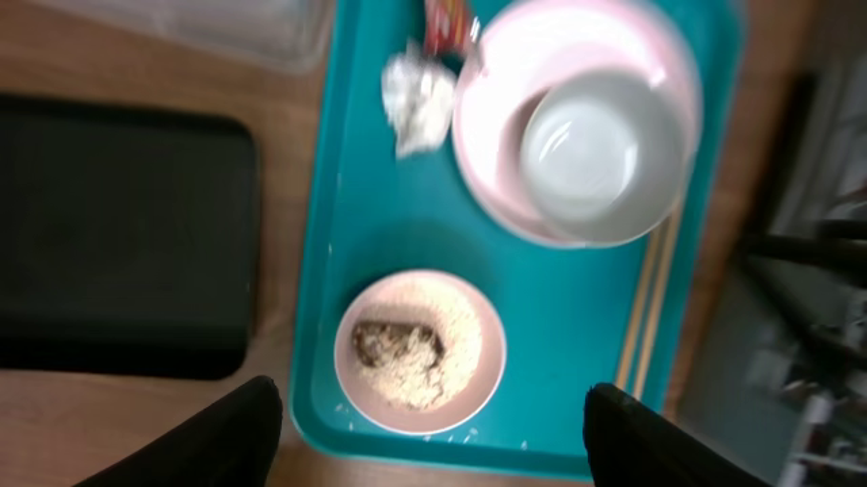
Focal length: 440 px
For pointing straight at the tissue at x=417, y=98, is the needed shift up or down in the camera frame?
up
right of the claw: the tissue at x=417, y=98? (Y/N)
N
Along the direction of approach, how far does the small bowl at x=421, y=353 lie ahead of the tips?
18.9 centimeters
What advance is still needed to bring the fingertips level with the tissue at x=417, y=98?
23.8 centimeters
